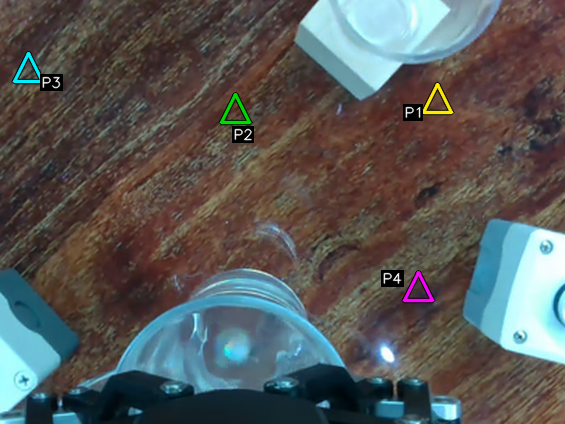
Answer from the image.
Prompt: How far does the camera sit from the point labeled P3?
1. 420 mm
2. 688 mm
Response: 1. 420 mm

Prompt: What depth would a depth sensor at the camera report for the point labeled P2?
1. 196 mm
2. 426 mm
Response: 2. 426 mm

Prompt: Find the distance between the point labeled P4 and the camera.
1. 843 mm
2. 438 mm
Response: 2. 438 mm

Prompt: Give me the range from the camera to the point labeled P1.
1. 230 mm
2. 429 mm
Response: 2. 429 mm

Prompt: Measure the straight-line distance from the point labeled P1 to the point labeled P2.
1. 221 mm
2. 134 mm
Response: 2. 134 mm

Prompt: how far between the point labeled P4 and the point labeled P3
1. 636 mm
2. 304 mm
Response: 2. 304 mm

